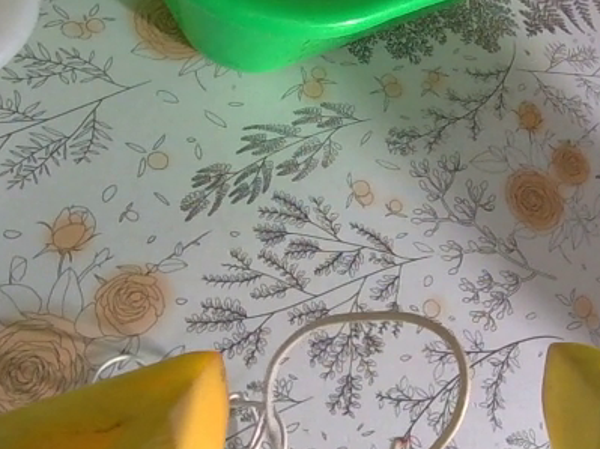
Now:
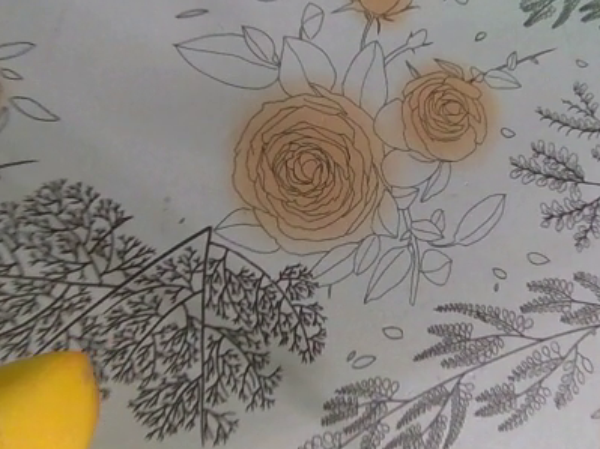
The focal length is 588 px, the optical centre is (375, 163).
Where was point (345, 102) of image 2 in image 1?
[50, 318]
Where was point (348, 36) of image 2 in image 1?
[47, 271]
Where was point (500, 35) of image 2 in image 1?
[167, 233]
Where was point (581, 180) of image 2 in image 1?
[244, 317]
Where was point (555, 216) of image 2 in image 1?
[226, 349]
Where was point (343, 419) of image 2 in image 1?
out of view
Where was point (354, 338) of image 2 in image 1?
out of view
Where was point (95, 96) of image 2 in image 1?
out of view
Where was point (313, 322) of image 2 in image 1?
out of view
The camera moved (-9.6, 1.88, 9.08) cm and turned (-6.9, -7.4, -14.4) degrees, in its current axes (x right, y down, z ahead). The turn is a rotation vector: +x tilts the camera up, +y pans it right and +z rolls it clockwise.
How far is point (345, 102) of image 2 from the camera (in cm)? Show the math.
Same point in image 1: (50, 318)
Lens distortion: small
Corrected for the turn = (50, 318) rotated by (6.9, 7.4, 14.4) degrees = (129, 168)
Disparity in x = 129 - 345 = -216 px
Pixels from centre = 129 - 375 = -246 px
Depth = (focal length * move right - pixels from centre * move ahead) / disparity = (588 * (-9.6) - (-246) * 9.08) / (-216) = (-5644.8 - (-2233.68)) / (-216) = -3411.12 / (-216) = 15.8 cm
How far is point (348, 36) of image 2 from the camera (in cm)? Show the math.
Same point in image 1: (47, 271)
Lens distortion: small
Corrected for the turn = (47, 271) rotated by (6.9, 7.4, 14.4) degrees = (135, 126)
Disparity in x = 135 - 348 = -213 px
Pixels from centre = 135 - 375 = -240 px
Depth = (focal length * move right - pixels from centre * move ahead) / disparity = (588 * (-9.6) - (-240) * 9.08) / (-213) = (-5644.8 - (-2179.2)) / (-213) = -3465.6 / (-213) = 16.3 cm
